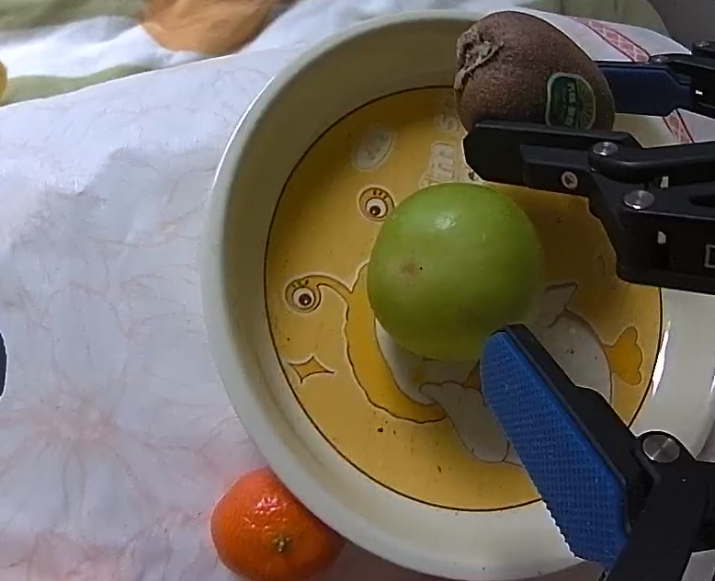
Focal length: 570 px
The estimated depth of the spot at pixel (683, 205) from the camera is 10.6 centimetres.
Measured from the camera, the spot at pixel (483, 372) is 12.2 centimetres away.
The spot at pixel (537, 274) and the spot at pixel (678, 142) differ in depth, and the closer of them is the spot at pixel (537, 274).
